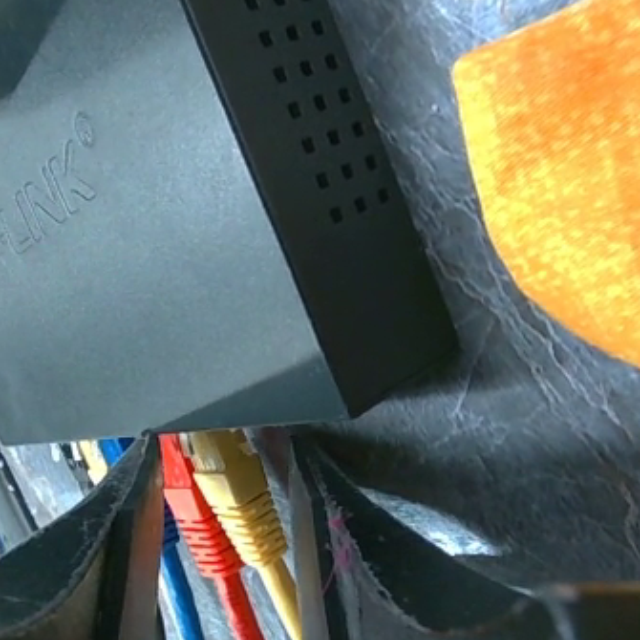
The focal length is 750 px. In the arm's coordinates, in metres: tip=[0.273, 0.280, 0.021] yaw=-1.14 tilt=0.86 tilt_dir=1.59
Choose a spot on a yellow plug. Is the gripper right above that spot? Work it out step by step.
Yellow plug: pixel (230, 476)
Where the gripper would land: (227, 457)
Gap right in the picture ≈ 0.003 m
Gap up in the picture ≈ -0.001 m
Picture right, in the arm's axes = (cos(yaw), sin(yaw)) = (cos(-1.14), sin(-1.14)) = (0.418, -0.909)
Picture up, in the arm's axes = (-sin(yaw), cos(yaw)) = (0.909, 0.418)
Move = gap right · picture right + gap up · picture up = 0.003 · (0.418, -0.909) + (-0.001) · (0.909, 0.418) = (0.000, -0.003) m
Target = tip + move = (0.273, 0.280) + (0.000, -0.003) = (0.273, 0.277) m
Distance to move = √(0.000² + (-0.003)²) = 0.003 m
Lined up (within 0.02 m)? 0.003 < 0.02, so yes
